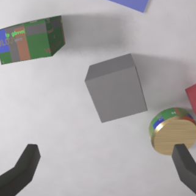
The depth of the cube at (x=115, y=88) is 22.9 cm.
The real-world distance between the surface at (x=157, y=126) and the cube at (x=115, y=88) is approximately 10.9 cm.
From the lens, the can at (x=173, y=130) is about 28.6 cm away.
